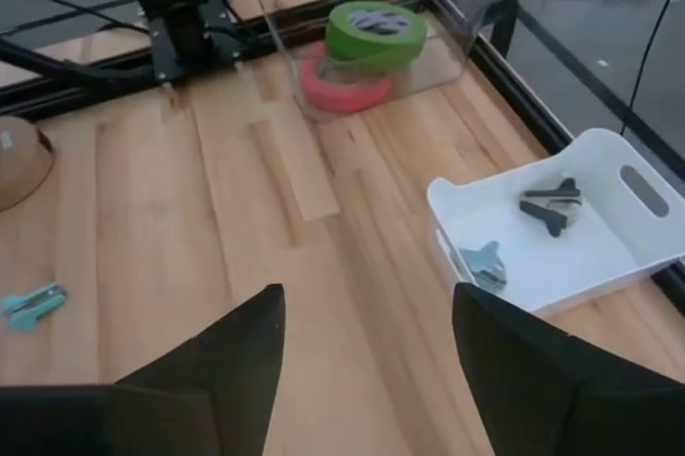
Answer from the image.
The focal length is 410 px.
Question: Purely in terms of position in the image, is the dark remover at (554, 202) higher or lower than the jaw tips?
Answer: higher

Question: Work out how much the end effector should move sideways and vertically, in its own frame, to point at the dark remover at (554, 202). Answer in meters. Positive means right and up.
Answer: (0.214, -0.063)

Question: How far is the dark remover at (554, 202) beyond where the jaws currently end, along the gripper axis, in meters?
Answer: 0.305

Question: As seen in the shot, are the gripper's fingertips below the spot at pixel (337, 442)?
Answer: no

